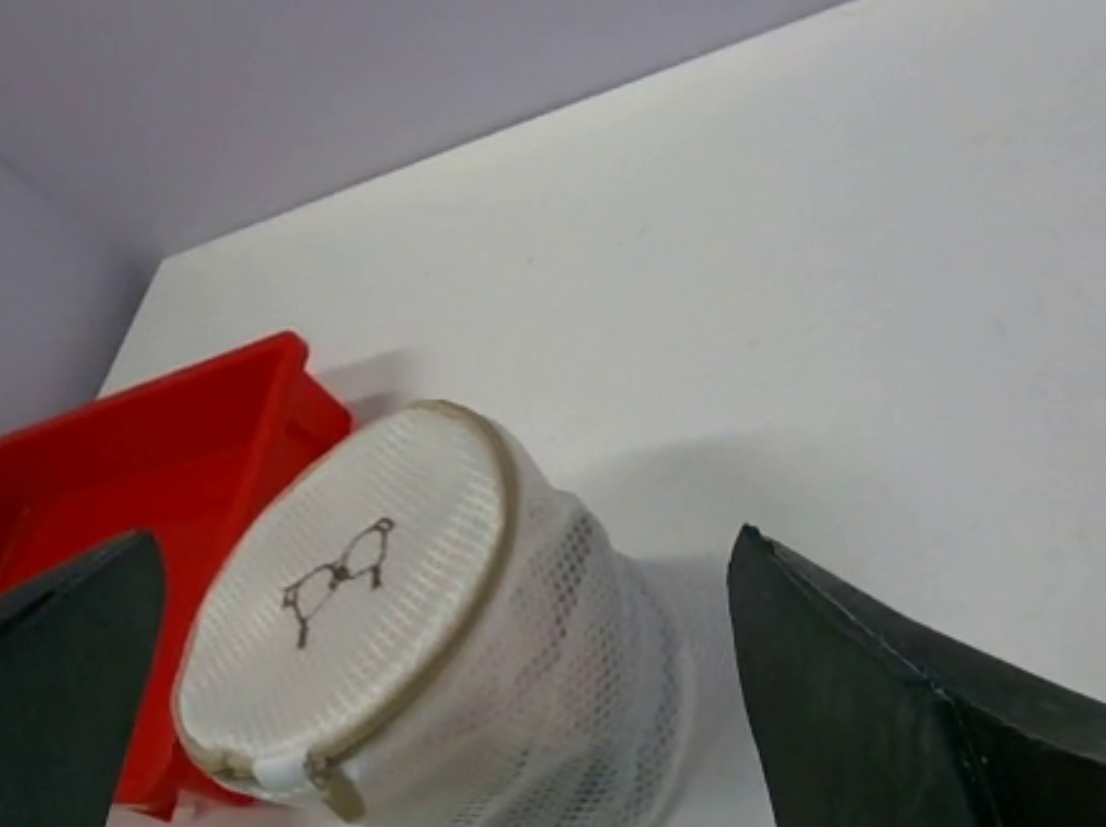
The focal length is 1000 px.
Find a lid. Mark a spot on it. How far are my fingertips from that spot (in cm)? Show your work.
Where the fingertips would meet: at (440, 558), depth ≈ 14.9 cm
Lid: at (363, 572), depth ≈ 35.6 cm
Ahead = object depth - fingertip depth = 35.6 - 14.9 = 20.7 cm
Right of the fingertips ≈ -3.5 cm
Down from the fingertips ≈ 3.1 cm
Distance = √(ahead² + right² + down²) = √(20.7² + (-3.5)² + 3.1²) = 21.2 cm
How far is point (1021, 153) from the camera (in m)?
0.47
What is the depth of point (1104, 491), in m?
0.37
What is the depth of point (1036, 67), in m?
0.48
